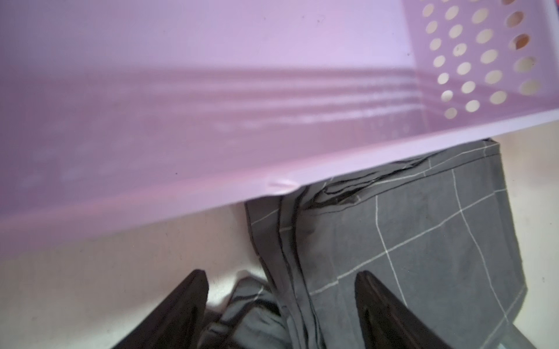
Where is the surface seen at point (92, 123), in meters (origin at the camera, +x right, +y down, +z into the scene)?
(-0.097, -0.024, 0.101)

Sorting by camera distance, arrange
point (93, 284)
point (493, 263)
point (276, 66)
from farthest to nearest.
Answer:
point (493, 263), point (276, 66), point (93, 284)

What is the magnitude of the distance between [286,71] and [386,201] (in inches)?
4.38

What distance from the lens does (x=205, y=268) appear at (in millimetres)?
115

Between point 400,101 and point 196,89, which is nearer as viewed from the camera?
point 196,89

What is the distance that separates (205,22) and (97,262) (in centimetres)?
14.1

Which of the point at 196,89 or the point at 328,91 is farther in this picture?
the point at 328,91

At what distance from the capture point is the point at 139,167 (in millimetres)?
106

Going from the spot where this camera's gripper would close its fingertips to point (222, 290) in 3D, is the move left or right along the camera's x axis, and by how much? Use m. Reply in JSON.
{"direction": "left", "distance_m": 0.035}

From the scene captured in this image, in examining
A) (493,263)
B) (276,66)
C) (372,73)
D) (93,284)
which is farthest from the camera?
(493,263)

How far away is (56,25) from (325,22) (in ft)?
0.53

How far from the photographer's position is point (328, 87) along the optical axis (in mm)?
144

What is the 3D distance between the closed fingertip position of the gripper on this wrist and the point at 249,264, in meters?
0.04

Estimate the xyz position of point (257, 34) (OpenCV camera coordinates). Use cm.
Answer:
(-1.5, -8.7, 13.2)

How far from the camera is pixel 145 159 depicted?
0.11 m

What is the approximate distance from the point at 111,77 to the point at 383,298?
0.16 meters

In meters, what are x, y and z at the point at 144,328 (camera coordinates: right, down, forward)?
(-0.043, 0.047, 0.062)

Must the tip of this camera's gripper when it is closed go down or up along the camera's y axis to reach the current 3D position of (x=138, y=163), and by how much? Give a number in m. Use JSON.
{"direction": "up", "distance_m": 0.054}

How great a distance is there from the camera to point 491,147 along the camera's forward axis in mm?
193

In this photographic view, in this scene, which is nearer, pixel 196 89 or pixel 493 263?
pixel 196 89

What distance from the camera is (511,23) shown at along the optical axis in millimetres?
134

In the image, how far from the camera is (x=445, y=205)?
0.16 metres

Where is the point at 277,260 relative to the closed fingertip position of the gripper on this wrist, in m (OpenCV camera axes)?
(-0.001, 0.002, 0.028)

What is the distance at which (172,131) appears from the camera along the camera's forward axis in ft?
0.37

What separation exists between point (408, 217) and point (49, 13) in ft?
0.80

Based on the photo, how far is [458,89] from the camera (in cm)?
15.7
